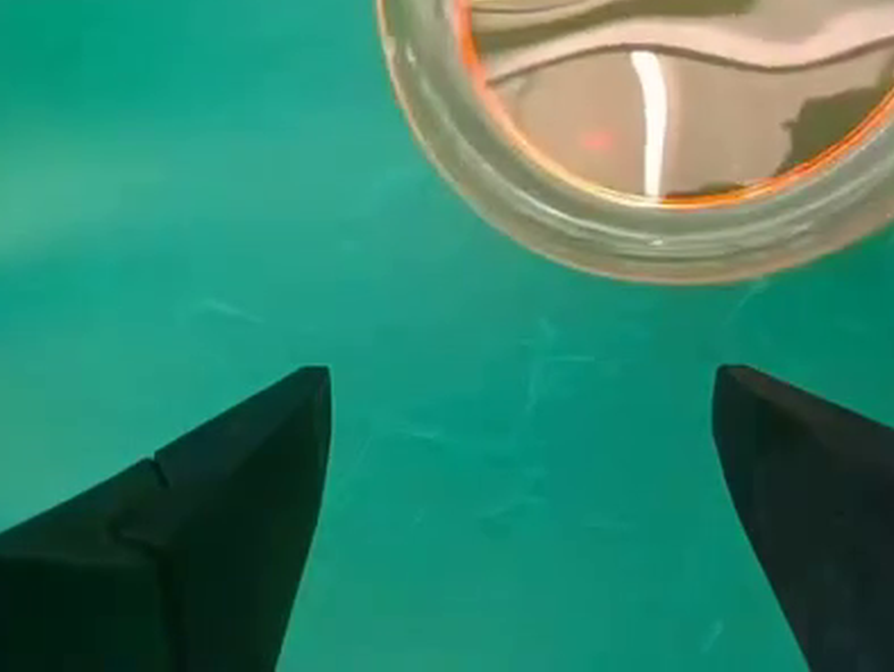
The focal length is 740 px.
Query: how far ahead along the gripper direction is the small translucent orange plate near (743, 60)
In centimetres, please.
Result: 8.4 cm.
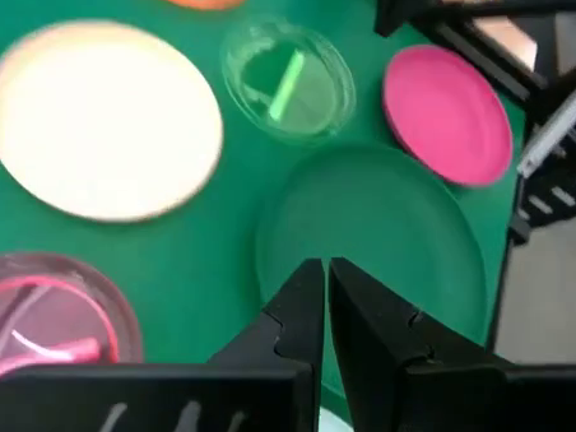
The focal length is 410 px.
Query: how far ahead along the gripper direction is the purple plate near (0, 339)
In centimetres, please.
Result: 14.0 cm.
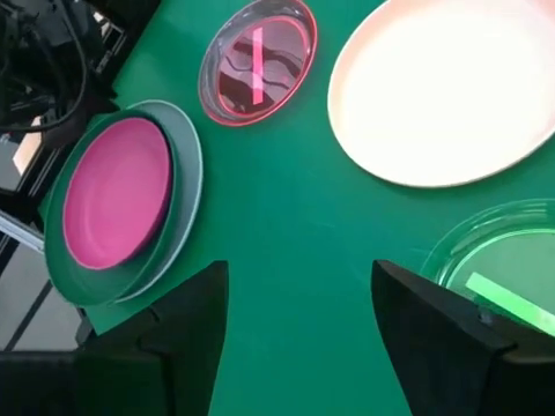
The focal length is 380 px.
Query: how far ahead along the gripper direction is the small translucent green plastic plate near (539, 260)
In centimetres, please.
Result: 12.2 cm.
